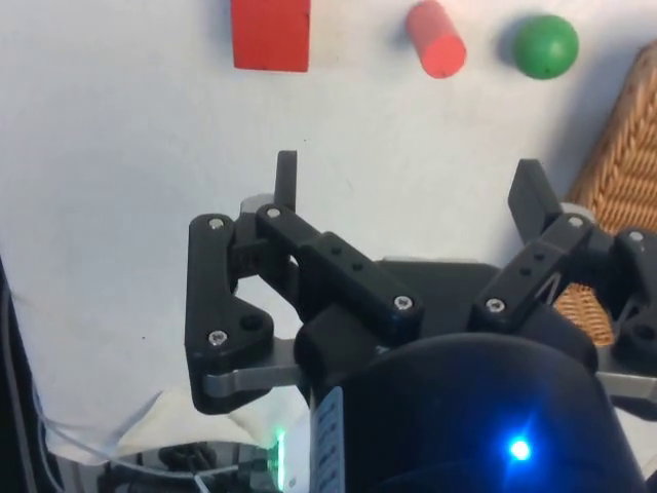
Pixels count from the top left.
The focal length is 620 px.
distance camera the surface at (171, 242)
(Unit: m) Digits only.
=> 0.57
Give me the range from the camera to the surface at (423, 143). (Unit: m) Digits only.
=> 0.51
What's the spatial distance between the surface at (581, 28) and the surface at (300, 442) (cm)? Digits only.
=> 49
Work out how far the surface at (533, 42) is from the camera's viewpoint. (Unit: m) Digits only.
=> 0.42
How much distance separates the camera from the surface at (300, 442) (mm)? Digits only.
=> 700
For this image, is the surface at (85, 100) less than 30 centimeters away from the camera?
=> No
